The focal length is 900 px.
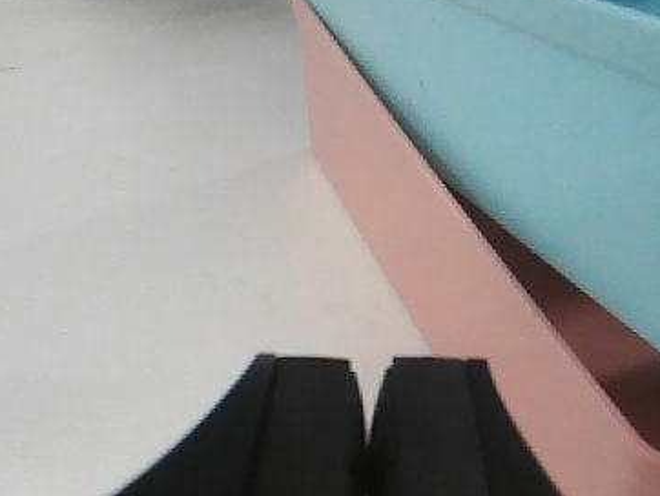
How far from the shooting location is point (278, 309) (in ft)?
1.313

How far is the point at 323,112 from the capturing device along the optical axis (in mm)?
427

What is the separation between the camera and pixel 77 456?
1.121ft

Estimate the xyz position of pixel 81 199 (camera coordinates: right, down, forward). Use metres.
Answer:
(-0.124, -0.024, 0.449)

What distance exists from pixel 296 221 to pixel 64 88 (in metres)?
0.172

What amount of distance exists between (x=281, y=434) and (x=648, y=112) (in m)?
0.134

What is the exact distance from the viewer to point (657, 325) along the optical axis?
0.226 meters

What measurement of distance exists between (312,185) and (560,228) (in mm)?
225

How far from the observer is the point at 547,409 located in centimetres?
26.0

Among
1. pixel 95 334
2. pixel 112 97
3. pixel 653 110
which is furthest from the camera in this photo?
pixel 112 97

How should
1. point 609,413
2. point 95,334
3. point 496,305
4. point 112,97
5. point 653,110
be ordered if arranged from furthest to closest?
point 112,97 > point 95,334 > point 496,305 > point 609,413 > point 653,110

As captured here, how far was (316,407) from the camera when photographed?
101 millimetres

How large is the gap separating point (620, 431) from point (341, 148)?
0.735 feet

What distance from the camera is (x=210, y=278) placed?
412 mm

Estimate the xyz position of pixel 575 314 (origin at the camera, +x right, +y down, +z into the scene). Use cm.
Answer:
(10.8, 2.9, 39.1)

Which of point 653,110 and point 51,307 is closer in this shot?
point 653,110

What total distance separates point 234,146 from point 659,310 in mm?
306

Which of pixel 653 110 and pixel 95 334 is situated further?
pixel 95 334

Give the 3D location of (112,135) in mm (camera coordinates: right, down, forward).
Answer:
(-118, -61, 489)

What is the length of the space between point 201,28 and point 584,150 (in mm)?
392

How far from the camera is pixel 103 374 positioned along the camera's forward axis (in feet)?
1.215

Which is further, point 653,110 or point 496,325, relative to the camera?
point 496,325

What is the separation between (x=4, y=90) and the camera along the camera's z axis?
511mm
